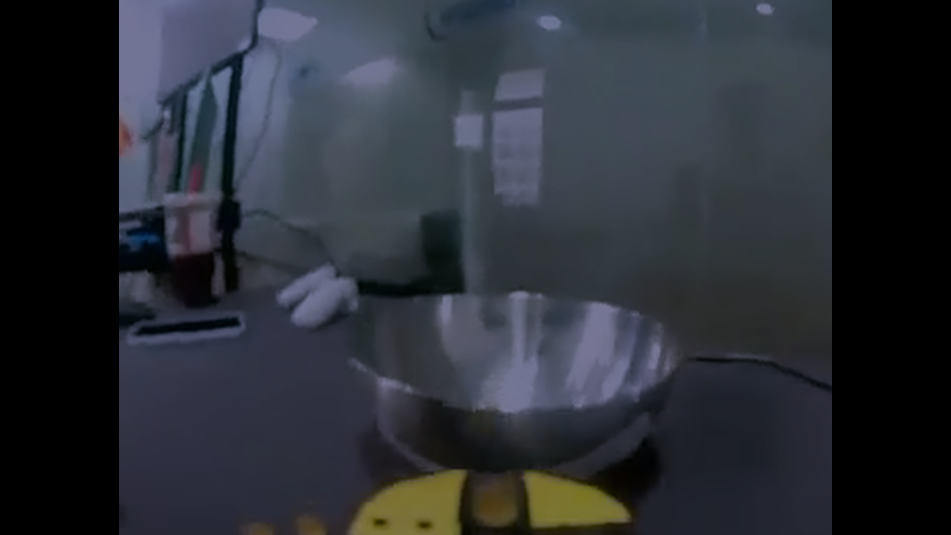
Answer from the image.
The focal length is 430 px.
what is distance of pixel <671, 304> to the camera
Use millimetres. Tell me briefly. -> Estimated at 555 mm.
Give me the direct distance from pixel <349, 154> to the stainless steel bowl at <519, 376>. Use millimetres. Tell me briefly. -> My estimate is 807 mm.
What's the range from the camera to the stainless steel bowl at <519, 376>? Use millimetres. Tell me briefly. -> Roughly 308 mm from the viewpoint.
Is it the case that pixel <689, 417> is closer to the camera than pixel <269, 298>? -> Yes.
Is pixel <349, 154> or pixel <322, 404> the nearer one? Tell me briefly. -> Looks like pixel <322, 404>.
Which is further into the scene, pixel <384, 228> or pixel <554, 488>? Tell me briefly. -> The more distant is pixel <384, 228>.
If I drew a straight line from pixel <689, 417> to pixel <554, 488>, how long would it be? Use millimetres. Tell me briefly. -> Estimated: 282 mm.
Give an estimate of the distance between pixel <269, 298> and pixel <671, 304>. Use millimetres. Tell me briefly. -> It comes to 647 mm.
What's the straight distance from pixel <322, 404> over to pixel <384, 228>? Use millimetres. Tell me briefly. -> That's roughly 618 mm.
